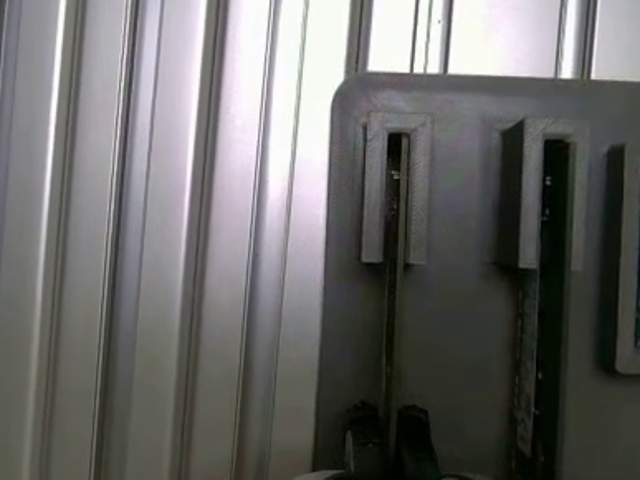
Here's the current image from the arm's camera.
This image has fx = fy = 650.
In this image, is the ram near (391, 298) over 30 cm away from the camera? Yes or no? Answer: No.
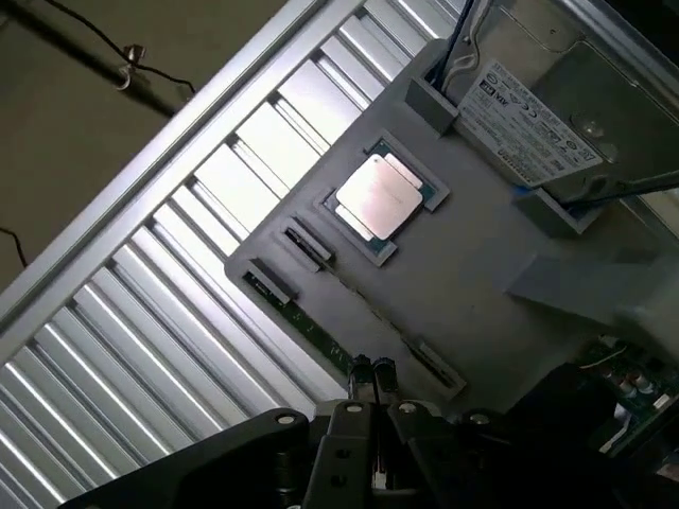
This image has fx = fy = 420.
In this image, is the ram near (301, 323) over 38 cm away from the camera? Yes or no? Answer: No.
